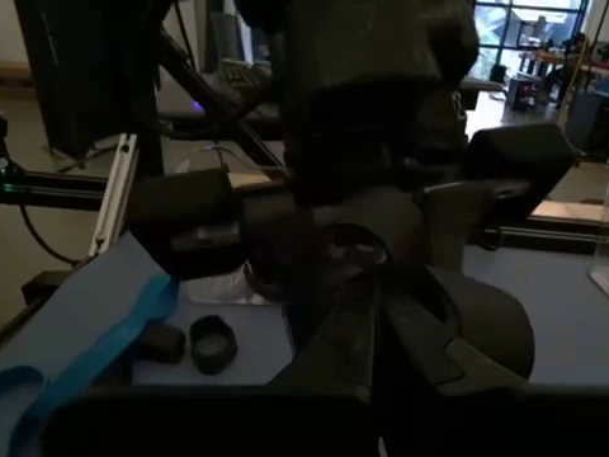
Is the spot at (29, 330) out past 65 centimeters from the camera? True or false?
false
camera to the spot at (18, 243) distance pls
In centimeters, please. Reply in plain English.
Measured from the camera, the spot at (18, 243) is 219.7 centimeters away.
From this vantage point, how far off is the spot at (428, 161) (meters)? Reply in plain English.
The range from the camera to the spot at (428, 161) is 0.181 meters.
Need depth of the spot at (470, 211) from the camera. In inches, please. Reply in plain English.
The distance between the lens and the spot at (470, 211) is 6.6 inches.
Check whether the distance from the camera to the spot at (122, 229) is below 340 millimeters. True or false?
false
